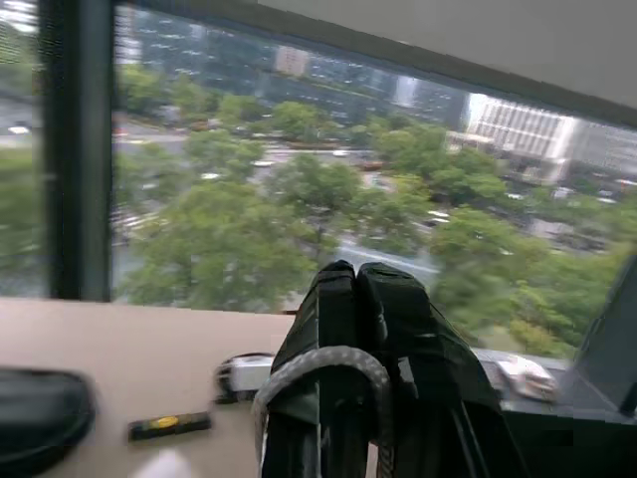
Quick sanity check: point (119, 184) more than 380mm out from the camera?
yes

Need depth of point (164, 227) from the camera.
894mm

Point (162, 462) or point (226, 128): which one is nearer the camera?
point (162, 462)

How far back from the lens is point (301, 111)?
828mm

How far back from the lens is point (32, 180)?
785mm

